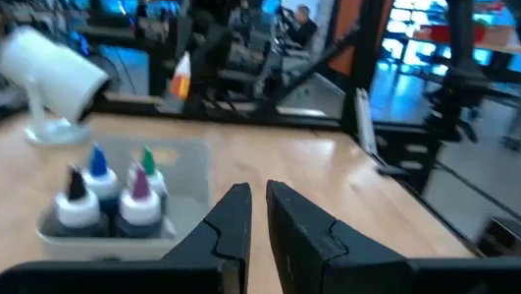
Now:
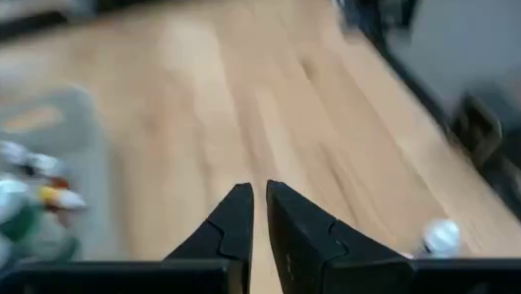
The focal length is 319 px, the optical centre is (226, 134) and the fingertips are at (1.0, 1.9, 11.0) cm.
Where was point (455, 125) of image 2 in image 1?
[481, 243]
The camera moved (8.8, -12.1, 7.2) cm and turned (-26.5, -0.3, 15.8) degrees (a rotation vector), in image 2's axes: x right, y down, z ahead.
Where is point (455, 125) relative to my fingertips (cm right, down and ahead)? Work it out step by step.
Match in image 1: (481, 243)
Lens distortion: small
Corrected for the turn = (481, 243) rotated by (26.5, 0.3, -15.8) degrees = (484, 19)
Shift in y = 19 - 125 = -106 px
Pixels from centre = 19 - 134 = -115 px
Depth = (focal length * move down - pixels from centre * move ahead) / shift = (319 * (-12.1) - (-115) * 7.2) / (-106) = (-3859.9 - (-828)) / (-106) = -3031.9 / (-106) = 28.6 cm
Right of the camera ~ 20.9 cm
Down from the camera ~ -0.8 cm
Offset = (right, down, depth) - fingertips = (20.9, -0.8, 28.6) - (1.0, 1.9, 11.0) = (19.9, -2.7, 17.6) cm
Between the fingers? no
